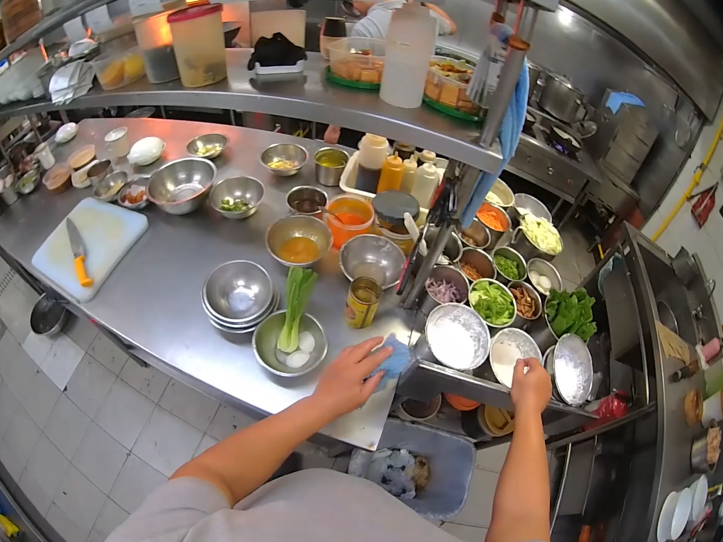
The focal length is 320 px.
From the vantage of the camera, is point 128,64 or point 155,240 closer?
point 128,64

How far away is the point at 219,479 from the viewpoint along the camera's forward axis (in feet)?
1.011

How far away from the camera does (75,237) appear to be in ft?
2.369

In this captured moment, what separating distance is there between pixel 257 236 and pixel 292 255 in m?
0.141

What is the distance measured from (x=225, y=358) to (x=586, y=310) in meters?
0.940

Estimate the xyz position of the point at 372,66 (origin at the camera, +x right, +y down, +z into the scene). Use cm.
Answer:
(3.3, -35.1, 46.4)

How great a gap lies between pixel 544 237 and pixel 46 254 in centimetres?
169.0

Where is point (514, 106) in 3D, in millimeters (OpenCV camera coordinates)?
(274, -280, 448)

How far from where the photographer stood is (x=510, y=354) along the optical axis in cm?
73.6

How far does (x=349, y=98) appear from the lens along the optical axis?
50.5 centimetres

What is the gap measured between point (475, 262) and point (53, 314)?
2.444 metres

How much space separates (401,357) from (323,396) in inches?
5.89

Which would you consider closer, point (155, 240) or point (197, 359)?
point (197, 359)

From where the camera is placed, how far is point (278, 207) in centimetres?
99.3

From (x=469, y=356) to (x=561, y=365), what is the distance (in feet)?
0.949

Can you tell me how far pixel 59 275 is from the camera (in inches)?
25.24

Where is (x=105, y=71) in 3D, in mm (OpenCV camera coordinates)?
(-588, -505, 460)

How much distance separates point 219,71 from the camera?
0.462 m

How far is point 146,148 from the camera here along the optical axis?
3.365 feet

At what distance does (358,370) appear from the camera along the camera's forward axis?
0.496 m

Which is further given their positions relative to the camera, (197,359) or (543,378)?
(197,359)
